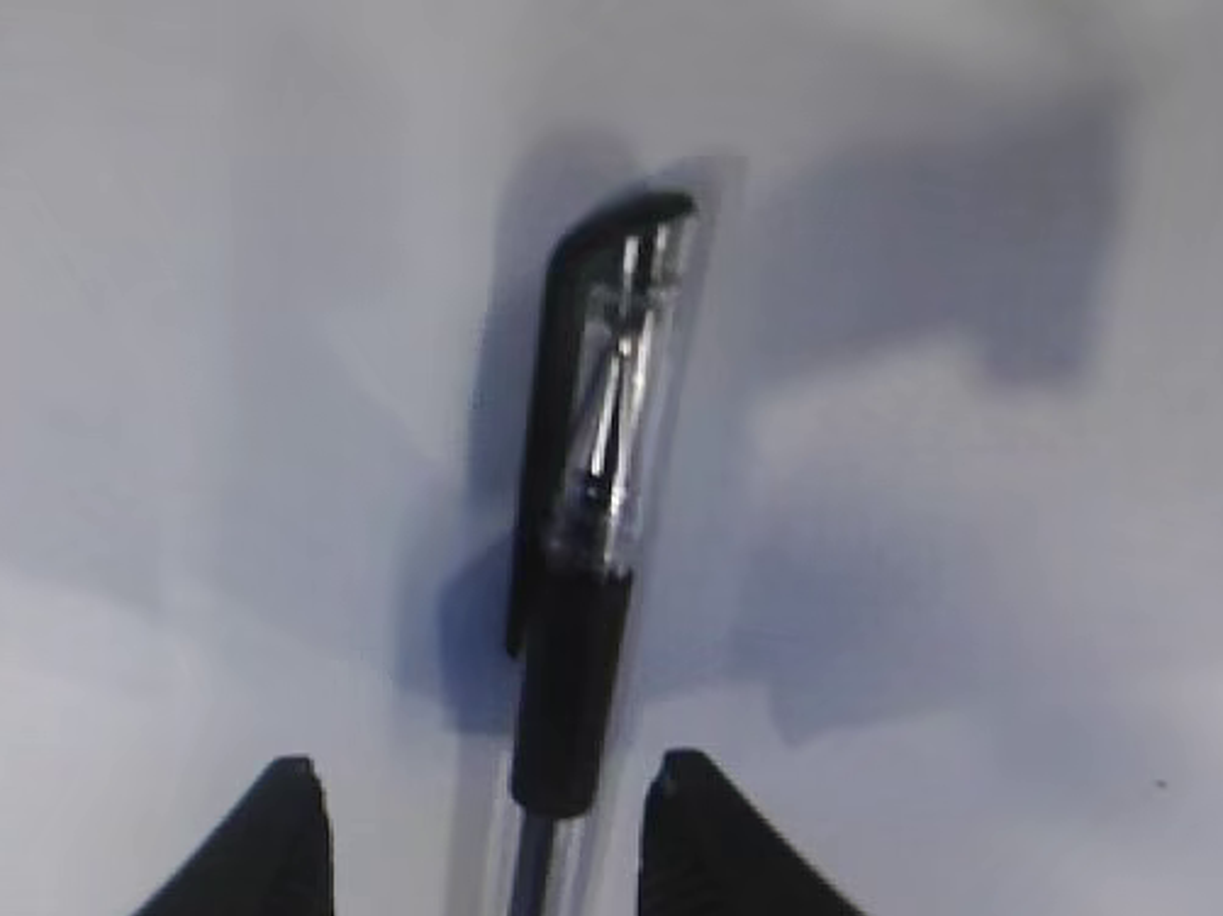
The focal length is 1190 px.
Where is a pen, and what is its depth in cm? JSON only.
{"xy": [615, 274], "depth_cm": 11.1}
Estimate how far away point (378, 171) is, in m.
0.115
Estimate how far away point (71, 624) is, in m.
0.137
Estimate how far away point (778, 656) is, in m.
0.137
